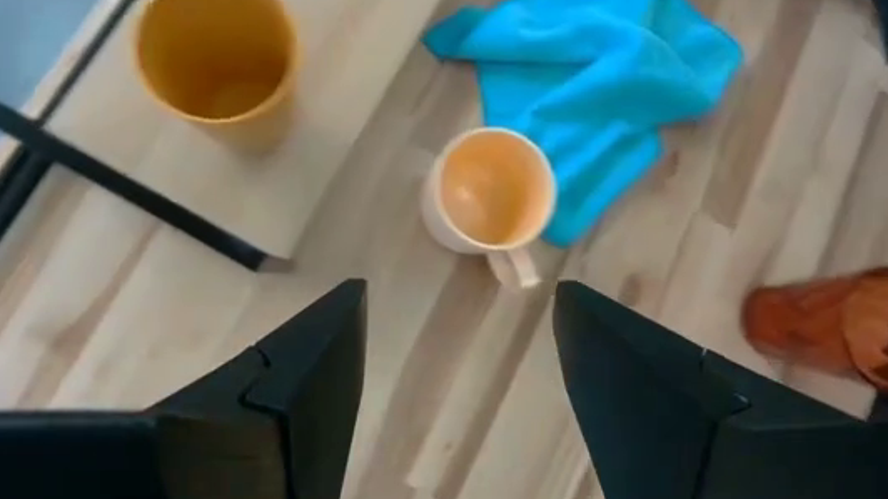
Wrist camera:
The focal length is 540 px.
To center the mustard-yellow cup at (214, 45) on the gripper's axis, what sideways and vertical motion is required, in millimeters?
Left 145 millimeters and up 39 millimeters
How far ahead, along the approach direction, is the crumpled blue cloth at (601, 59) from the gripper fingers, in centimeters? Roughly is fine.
Approximately 39 centimeters
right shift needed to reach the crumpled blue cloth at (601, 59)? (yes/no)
Yes
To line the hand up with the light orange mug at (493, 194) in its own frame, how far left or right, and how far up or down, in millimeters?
Right 48 millimeters and down 82 millimeters
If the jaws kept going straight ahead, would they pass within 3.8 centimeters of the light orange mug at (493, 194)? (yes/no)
No
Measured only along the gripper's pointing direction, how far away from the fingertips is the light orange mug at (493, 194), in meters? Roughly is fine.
Approximately 0.33 meters
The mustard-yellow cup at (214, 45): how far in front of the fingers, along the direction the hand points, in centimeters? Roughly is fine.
Approximately 27 centimeters
